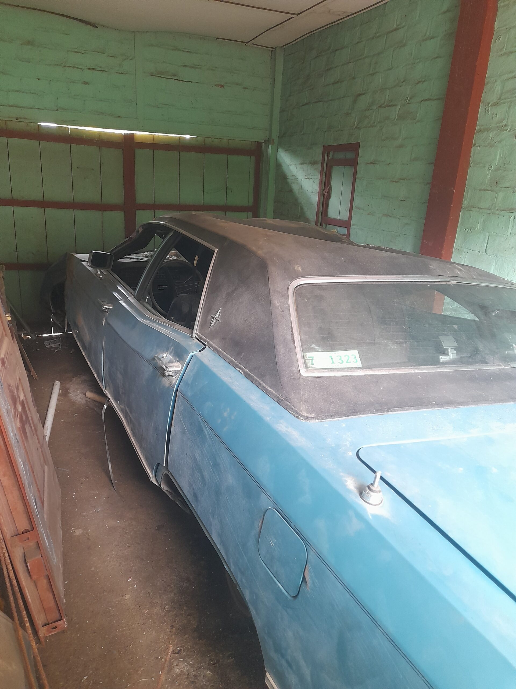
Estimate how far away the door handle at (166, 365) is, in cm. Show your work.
Edge pixels: (154, 355), (178, 373)
Actual size ≈ 13.6 cm
Size in pixels = √((178 − 154)² + (373 − 355)²) = 30 px
Focal length ≈ 500 px
Depth = focal length × actual size / size in pixels = 500 × 13.6 / 30 = 226.7 cm
